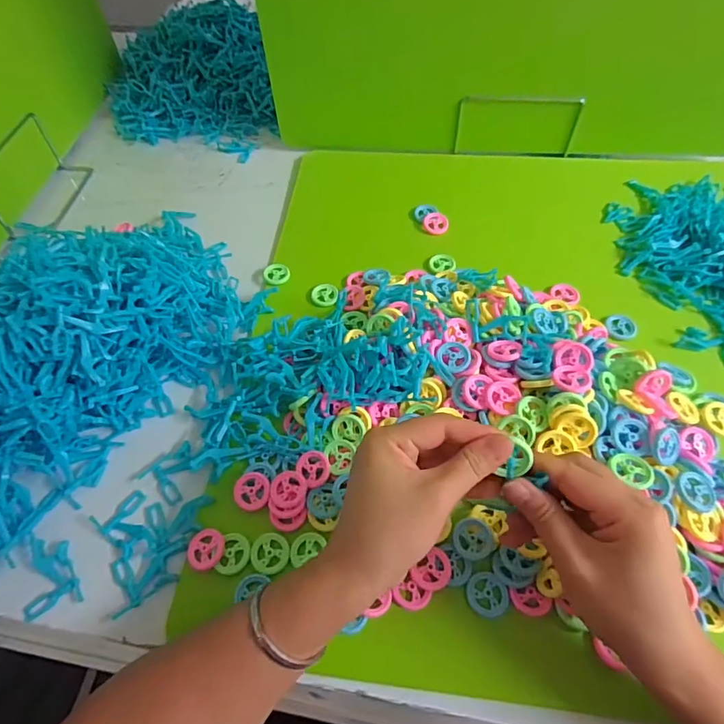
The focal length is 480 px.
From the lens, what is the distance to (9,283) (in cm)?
37.2

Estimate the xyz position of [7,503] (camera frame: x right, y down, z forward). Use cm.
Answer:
(-28.9, 11.5, 38.7)

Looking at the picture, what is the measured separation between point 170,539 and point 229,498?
2.10 inches

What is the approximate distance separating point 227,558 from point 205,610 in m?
0.04

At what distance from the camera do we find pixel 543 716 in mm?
324

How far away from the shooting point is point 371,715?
327mm

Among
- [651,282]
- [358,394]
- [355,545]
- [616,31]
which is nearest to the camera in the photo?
[355,545]

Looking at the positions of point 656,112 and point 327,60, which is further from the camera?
point 327,60

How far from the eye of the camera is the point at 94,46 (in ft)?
2.15

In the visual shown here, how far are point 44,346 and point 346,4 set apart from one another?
0.63 m

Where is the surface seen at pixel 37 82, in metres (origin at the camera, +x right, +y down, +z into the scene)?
(-0.398, -0.343, 0.564)

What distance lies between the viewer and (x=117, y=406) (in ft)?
1.39

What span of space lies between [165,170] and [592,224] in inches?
21.84

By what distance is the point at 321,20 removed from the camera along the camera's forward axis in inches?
26.39

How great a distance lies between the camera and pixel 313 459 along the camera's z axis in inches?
15.91

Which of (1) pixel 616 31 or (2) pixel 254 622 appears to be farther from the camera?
(1) pixel 616 31

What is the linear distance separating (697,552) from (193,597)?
0.37m

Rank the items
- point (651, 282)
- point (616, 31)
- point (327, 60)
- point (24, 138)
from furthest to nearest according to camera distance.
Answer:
1. point (327, 60)
2. point (616, 31)
3. point (24, 138)
4. point (651, 282)

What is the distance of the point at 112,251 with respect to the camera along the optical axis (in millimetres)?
438

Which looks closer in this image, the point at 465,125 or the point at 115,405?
the point at 115,405

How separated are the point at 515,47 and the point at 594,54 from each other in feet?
0.35

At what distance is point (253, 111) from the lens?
67.1 centimetres

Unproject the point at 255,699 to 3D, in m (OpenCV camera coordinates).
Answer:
(-0.064, 0.201, 0.293)
